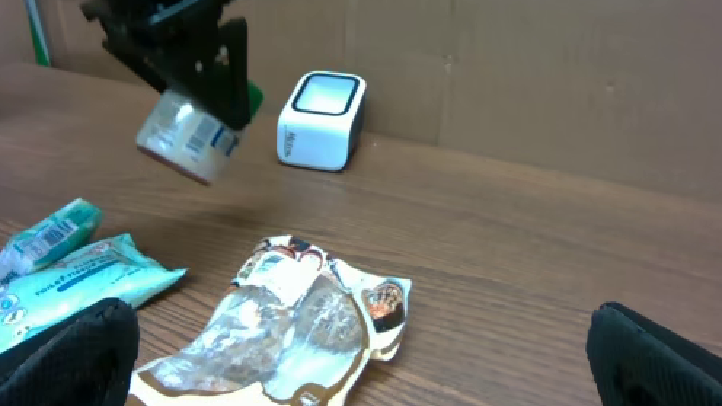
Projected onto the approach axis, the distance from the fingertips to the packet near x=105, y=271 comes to 203 mm.
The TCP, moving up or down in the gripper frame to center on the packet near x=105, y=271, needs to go 152 mm down.
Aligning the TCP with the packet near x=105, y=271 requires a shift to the left.
